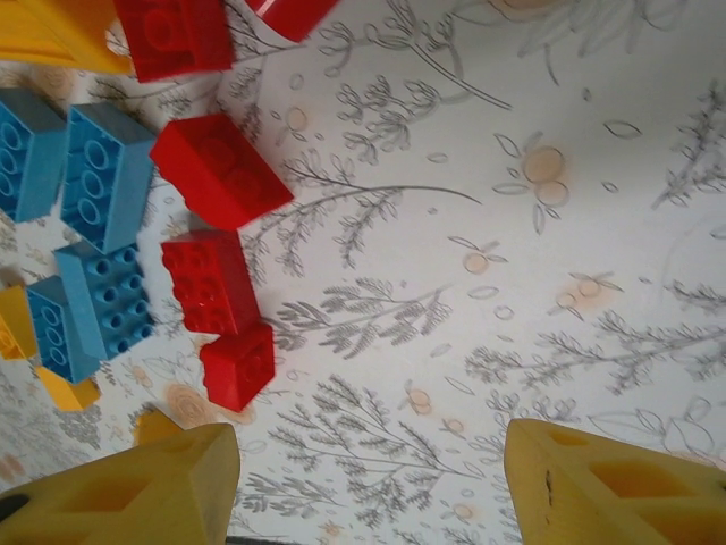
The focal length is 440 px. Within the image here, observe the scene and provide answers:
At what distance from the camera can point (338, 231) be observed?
0.613ft

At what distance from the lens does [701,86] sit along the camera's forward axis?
0.399ft

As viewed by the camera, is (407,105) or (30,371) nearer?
(407,105)

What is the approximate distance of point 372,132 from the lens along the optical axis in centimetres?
16.4

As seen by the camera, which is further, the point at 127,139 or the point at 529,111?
the point at 127,139

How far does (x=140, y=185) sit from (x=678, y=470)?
0.728 feet

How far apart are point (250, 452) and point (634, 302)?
231mm

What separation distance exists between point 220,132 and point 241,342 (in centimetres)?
9.5

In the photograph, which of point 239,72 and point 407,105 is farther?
point 239,72

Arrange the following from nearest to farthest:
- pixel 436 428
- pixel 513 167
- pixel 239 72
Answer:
pixel 513 167 < pixel 239 72 < pixel 436 428

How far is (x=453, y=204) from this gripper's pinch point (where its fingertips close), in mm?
97

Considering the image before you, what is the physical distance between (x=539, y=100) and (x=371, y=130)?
0.058 m

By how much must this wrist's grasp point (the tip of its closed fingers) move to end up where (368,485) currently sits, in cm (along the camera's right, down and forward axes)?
(0.0, 8.2, 15.1)

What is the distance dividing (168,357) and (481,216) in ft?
0.690

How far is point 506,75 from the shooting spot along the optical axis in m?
0.140

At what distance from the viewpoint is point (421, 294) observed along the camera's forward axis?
0.183 m

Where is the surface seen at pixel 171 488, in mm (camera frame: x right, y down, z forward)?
(-29, 32, 65)

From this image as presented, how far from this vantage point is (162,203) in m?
0.222

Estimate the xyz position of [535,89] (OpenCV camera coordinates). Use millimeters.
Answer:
(53, -57, 138)

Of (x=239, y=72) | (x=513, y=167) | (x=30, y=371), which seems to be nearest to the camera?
(x=513, y=167)

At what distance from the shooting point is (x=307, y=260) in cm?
20.0

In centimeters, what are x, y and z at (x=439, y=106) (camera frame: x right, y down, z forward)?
(2.5, -5.7, 15.1)

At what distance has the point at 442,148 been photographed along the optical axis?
0.513ft

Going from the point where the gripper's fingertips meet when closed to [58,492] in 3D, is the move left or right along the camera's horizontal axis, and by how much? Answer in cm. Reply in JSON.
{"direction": "left", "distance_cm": 4.6}

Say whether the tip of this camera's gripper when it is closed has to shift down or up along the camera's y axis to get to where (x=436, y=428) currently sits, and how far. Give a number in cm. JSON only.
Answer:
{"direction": "down", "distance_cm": 3.8}

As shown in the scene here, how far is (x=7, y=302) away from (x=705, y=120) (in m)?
0.381

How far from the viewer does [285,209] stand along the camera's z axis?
19.3 cm
